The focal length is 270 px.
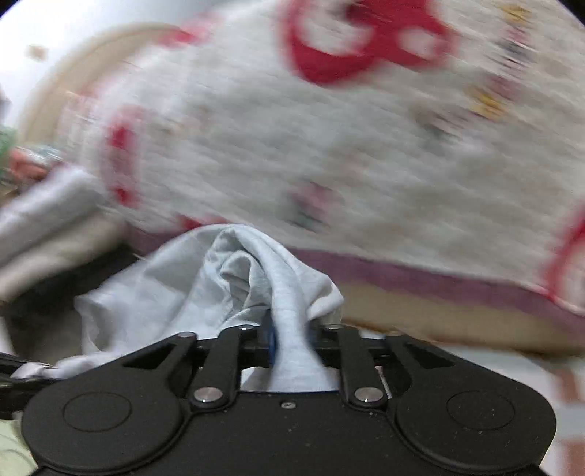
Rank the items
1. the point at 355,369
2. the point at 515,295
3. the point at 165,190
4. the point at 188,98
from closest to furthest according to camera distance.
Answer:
the point at 355,369, the point at 515,295, the point at 188,98, the point at 165,190

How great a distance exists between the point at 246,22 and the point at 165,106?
0.212 metres

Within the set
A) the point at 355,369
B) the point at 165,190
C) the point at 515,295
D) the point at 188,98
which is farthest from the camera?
the point at 165,190

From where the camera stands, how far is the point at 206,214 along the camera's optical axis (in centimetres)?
44.7

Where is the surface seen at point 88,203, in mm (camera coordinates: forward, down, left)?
(385, -88, 348)

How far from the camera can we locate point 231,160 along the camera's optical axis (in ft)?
1.285

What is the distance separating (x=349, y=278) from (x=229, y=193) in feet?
0.741

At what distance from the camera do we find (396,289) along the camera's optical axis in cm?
35.5

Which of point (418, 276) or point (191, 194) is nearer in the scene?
point (418, 276)

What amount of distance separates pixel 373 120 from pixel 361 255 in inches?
6.91

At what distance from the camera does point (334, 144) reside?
0.311 metres

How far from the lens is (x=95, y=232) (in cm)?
40.6

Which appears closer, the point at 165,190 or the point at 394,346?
the point at 394,346

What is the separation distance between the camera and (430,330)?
1.186ft

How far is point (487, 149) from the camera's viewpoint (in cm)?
22.4

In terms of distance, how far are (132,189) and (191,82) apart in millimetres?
275

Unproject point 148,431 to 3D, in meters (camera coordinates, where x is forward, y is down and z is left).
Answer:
(0.041, 0.035, 0.027)

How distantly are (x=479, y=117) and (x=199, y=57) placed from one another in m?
0.423

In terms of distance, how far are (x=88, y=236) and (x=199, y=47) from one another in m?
0.382

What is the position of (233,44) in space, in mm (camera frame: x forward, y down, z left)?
(321, -316, 78)

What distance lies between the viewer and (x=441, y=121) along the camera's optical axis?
23.9 cm

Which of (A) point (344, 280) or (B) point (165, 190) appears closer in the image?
(A) point (344, 280)

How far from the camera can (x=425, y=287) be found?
0.330 metres
